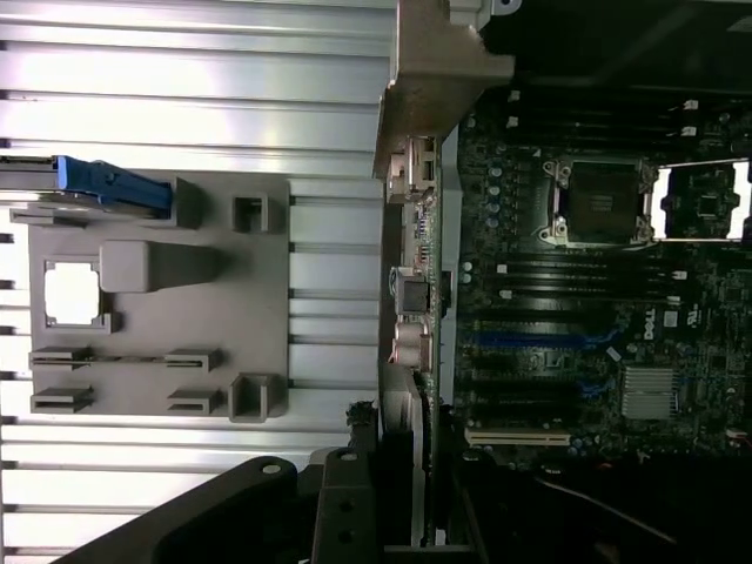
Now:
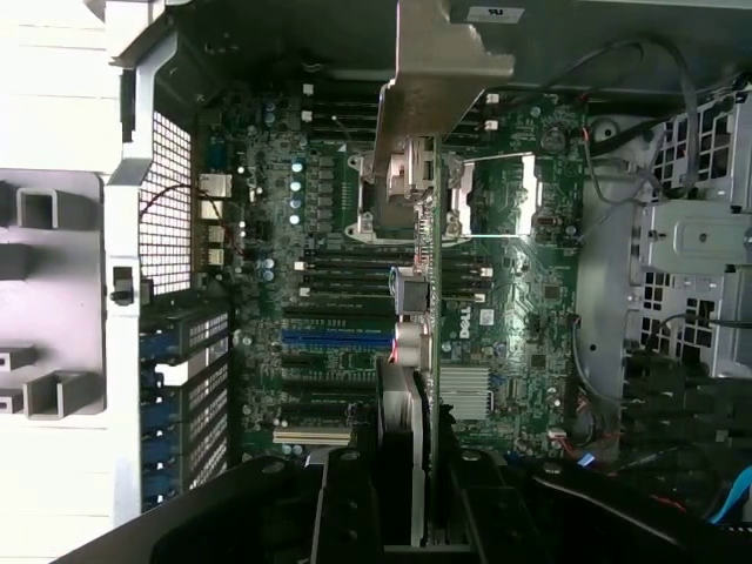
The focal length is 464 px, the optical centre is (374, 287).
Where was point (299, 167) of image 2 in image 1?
[498, 172]
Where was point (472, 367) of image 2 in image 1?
[656, 367]
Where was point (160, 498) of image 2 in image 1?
hidden
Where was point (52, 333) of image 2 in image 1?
[237, 335]
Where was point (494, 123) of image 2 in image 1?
[692, 130]
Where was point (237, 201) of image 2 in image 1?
hidden
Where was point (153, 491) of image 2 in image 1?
hidden
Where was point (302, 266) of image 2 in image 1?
[505, 269]
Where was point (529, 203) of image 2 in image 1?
[741, 208]
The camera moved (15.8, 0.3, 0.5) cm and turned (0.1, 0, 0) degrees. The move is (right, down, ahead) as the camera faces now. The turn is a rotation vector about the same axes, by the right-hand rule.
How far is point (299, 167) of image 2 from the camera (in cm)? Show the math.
Same point in image 1: (498, 172)
Lens distortion: small
Corrected for the turn = (498, 172) rotated by (-0.1, 0, 0) degrees = (498, 173)
Parallax in x = 498 − 299 = 199 px
Pixels from centre = 498 − 374 = 124 px
Depth = (focal length × move right − pixels from centre × move ahead) ÷ parallax = (464 × 15.8 − 124 × 0.5) ÷ 199 = (7331.2 − 62) ÷ 199 = 7269.2 ÷ 199 = 36.5 cm
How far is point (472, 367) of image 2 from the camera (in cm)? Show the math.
Same point in image 1: (656, 367)
Lens distortion: small
Corrected for the turn = (656, 367) rotated by (-0.1, 0, 0) degrees = (656, 368)
Parallax in x = 656 − 472 = 184 px
Pixels from centre = 656 − 374 = 282 px
Depth = (focal length × move right − pixels from centre × move ahead) ÷ parallax = (464 × 15.8 − 282 × 0.5) ÷ 184 = (7331.2 − 141) ÷ 184 = 7190.2 ÷ 184 = 39.1 cm
